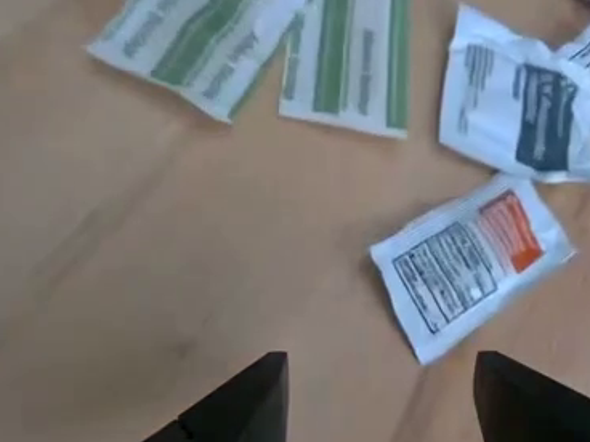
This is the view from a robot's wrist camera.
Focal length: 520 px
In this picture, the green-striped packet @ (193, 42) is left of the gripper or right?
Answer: Left, that's it.
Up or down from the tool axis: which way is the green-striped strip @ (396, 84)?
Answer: In the gripper's frame, the vertical direction toward the green-striped strip @ (396, 84) is up.
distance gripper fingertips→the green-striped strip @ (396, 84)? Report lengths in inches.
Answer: My estimate: 3.2 inches.
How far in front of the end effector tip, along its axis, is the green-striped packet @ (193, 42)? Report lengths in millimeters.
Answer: Roughly 42 millimeters ahead of the tips.
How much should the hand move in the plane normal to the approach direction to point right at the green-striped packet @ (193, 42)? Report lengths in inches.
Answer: Go 1.8 inches to the left and 2.6 inches up.
